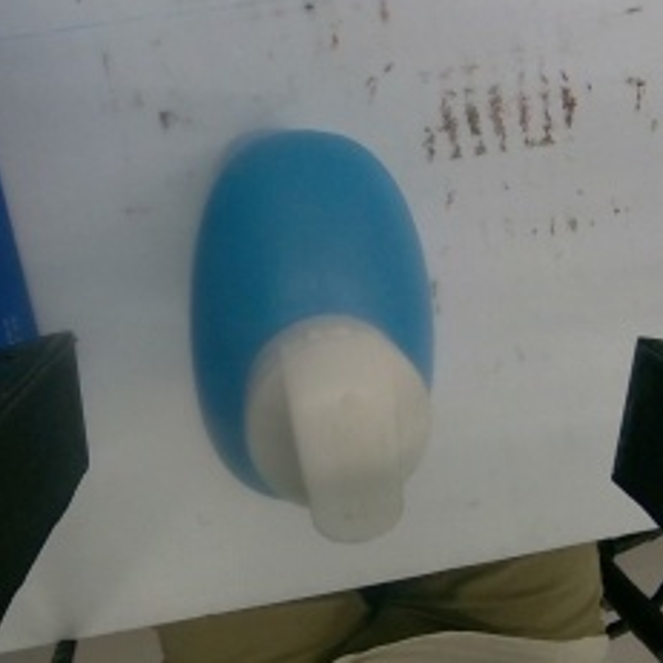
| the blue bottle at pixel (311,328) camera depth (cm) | 11.2 |
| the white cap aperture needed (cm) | 3.1 |
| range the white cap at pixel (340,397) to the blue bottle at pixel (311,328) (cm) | 1.6 |
